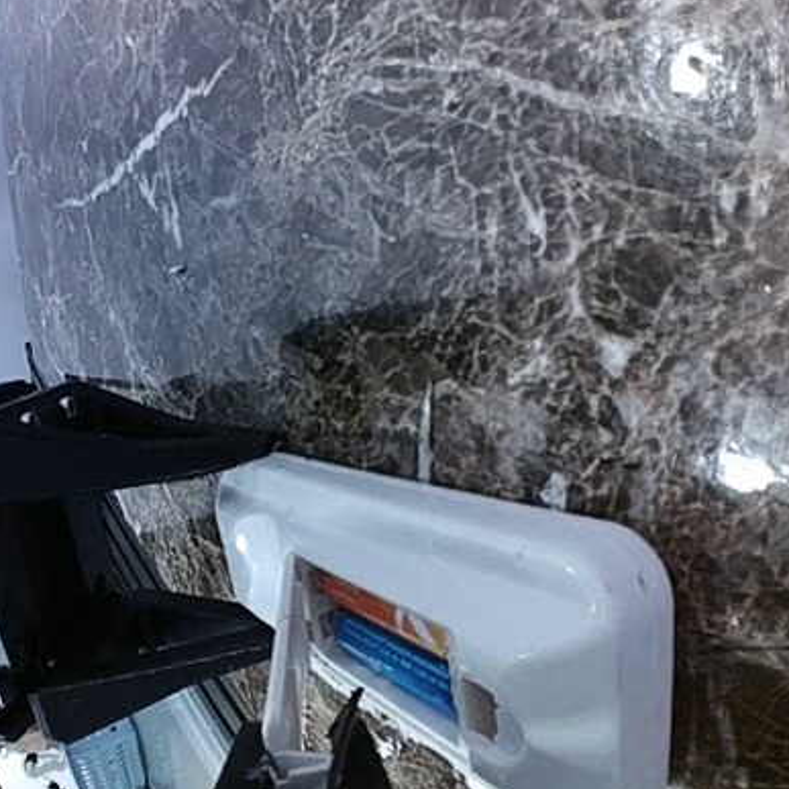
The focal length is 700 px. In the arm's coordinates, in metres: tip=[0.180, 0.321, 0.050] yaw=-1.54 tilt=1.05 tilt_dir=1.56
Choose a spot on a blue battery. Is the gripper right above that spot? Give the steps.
Blue battery: at (410, 667)
Spot straight below the gripper: (301, 747)
Error right in the picture ≈ -0.008 m (measured in the arm's xy plane; from this camera angle, the point appears right of the landing spot)
Error up in the picture ≈ -0.005 m (measured in the arm's xy plane; from this camera angle, the point appears above the landing spot)
Picture right, in the arm's axes = (cos(yaw), sin(yaw)) = (cos(-1.54), sin(-1.54)) = (0.031, -1.000)
Picture up, in the arm's axes = (-sin(yaw), cos(yaw)) = (1.000, 0.031)
Move = error right × picture right + error up × picture up = -0.008 × (0.031, -1.000) + (-0.005) × (1.000, 0.031) = (-0.005, 0.008) m
New position = tip + move = (0.180, 0.321) + (-0.005, 0.008) = (0.175, 0.329) m
Length of the move = √((-0.005)² + 0.008²) = 0.009 m
Lined up (within 0.02 m)? 0.009 < 0.02, so yes
